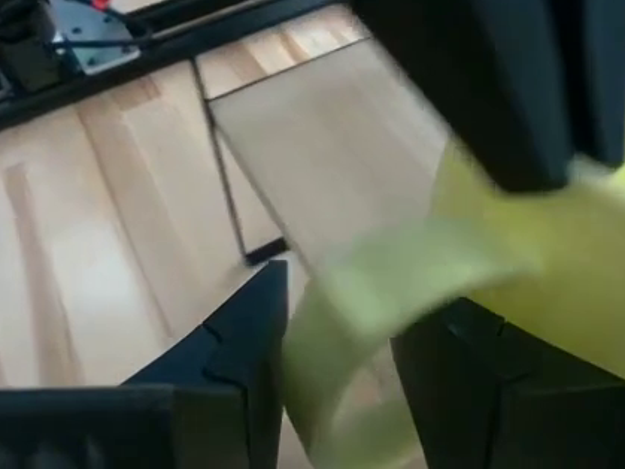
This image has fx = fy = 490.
| in-plane offset from the gripper's centerline to the yellow mug (metres) | right: 0.033 and up: 0.024 |
